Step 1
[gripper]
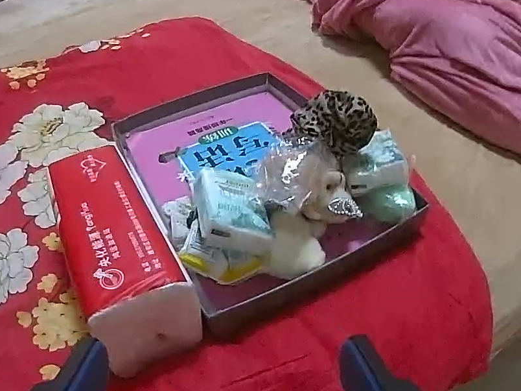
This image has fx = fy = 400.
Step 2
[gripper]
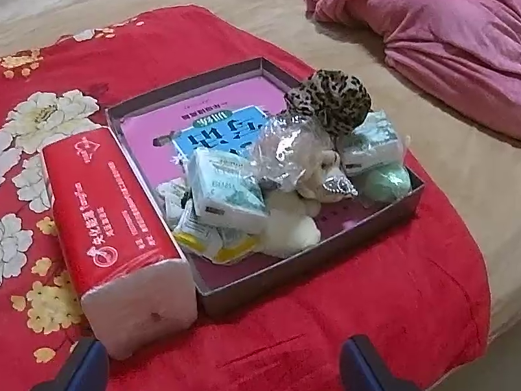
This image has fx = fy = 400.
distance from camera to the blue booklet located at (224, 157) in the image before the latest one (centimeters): 44.3
